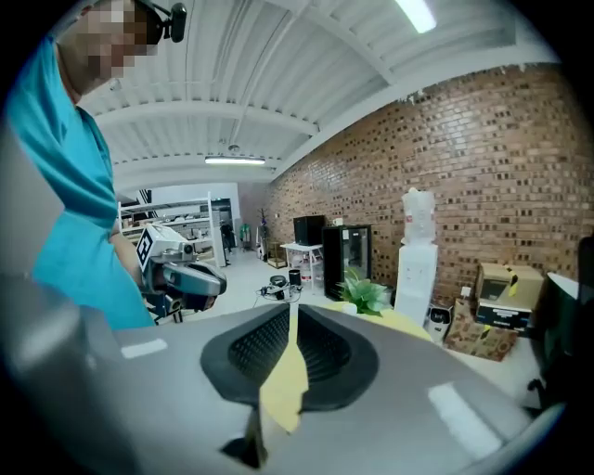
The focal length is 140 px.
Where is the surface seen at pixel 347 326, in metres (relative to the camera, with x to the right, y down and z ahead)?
(0.030, 0.054, 0.069)

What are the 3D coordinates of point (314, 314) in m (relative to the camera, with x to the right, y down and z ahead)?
(0.013, 0.056, 0.088)

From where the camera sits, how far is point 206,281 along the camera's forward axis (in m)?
0.152

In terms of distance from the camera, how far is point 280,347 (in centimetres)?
8.9

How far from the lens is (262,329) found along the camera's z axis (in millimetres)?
71

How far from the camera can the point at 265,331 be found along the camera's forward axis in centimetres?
7.4

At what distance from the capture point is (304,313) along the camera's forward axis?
0.305ft

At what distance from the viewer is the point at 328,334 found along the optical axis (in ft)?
0.224

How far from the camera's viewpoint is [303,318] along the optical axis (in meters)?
0.094

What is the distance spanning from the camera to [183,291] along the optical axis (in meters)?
0.151

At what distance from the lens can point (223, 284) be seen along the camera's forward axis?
6.41 inches
